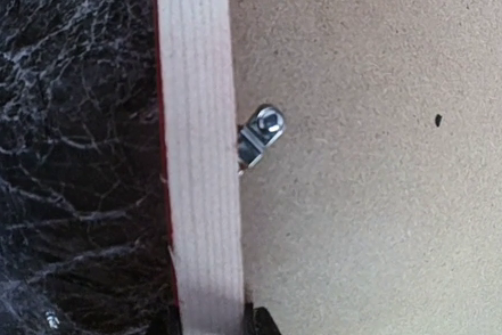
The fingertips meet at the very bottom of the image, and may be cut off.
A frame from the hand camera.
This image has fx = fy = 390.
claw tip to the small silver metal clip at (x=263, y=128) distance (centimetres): 5.3
